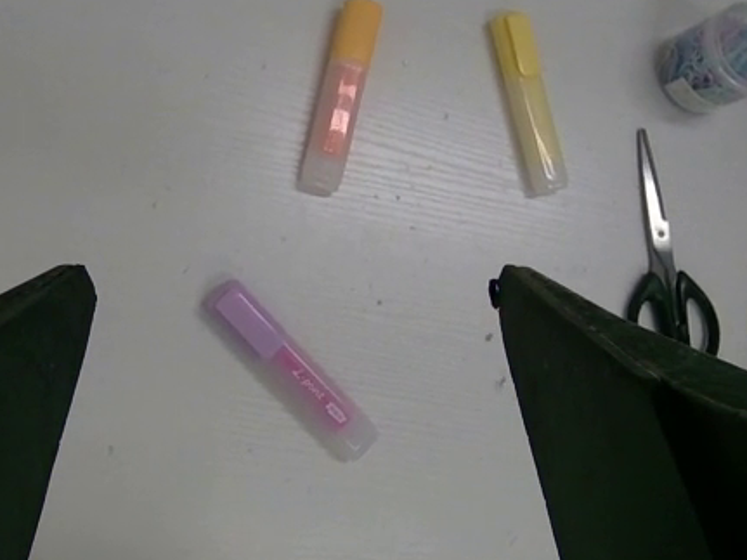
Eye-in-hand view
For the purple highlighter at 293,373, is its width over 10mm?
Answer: yes
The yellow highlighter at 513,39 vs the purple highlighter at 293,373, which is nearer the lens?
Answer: the purple highlighter
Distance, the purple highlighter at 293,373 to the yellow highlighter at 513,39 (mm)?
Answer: ~243mm
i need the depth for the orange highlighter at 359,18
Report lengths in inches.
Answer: ~16in
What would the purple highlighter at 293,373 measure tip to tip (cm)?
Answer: ~12cm
